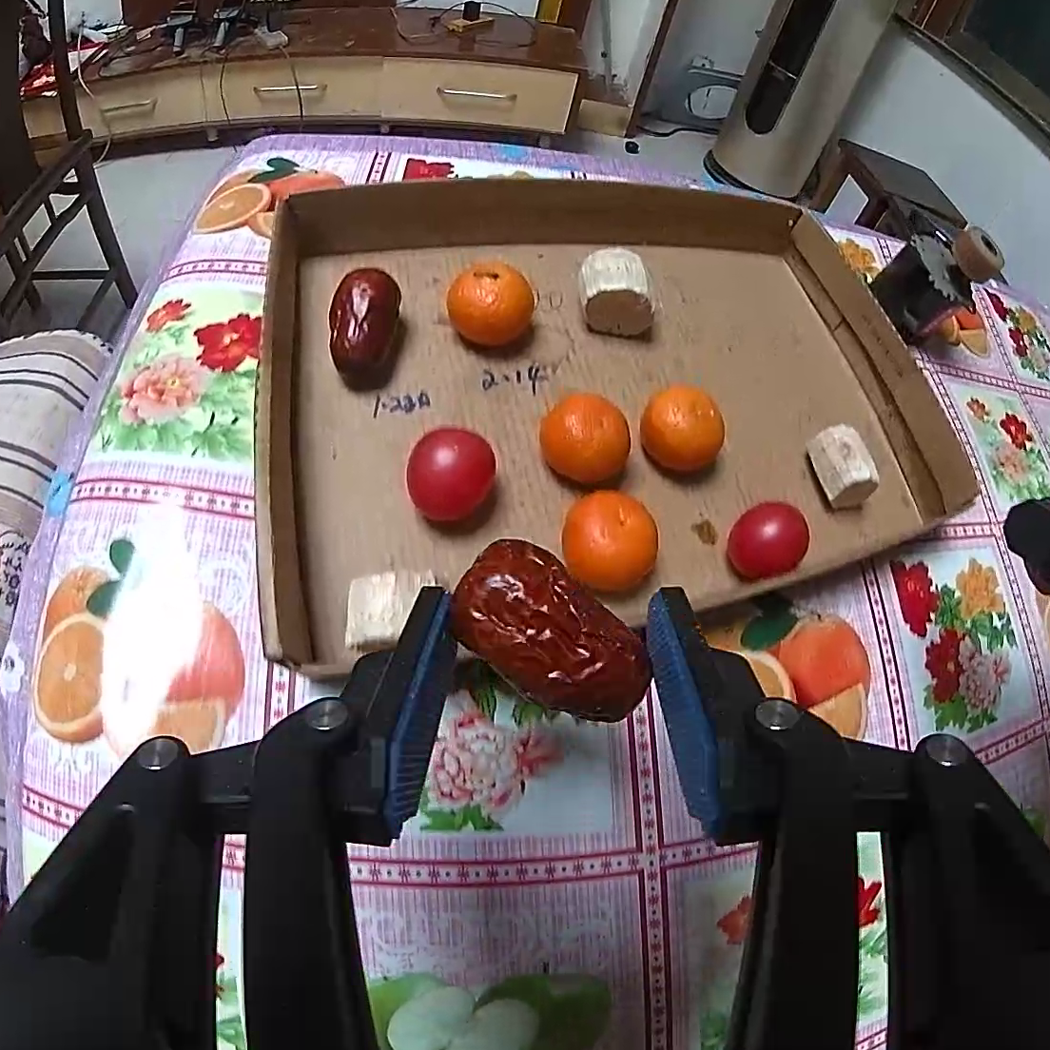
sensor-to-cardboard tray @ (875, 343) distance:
28.2 centimeters
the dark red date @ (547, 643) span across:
2.4 centimeters
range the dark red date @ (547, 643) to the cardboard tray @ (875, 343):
27.1 centimeters
